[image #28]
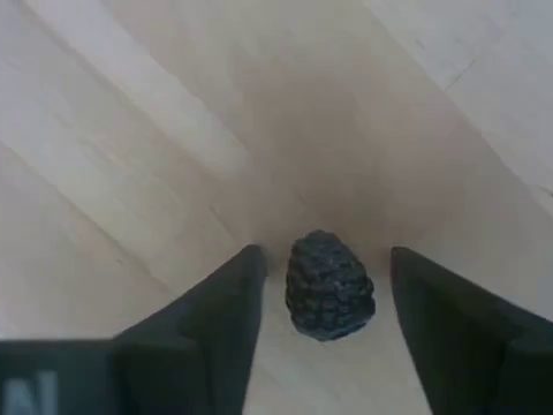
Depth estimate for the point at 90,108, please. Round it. 0.08 m
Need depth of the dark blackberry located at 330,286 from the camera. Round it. 0.08 m
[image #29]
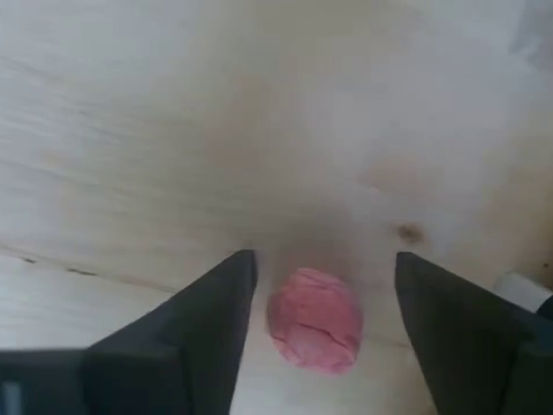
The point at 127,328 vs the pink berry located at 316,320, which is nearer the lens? the point at 127,328
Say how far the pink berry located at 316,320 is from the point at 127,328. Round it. 0.04 m
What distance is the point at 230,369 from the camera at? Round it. 0.07 m
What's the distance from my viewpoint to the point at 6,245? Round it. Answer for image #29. 0.10 m
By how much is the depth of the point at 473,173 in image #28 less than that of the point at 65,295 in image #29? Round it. 0.02 m
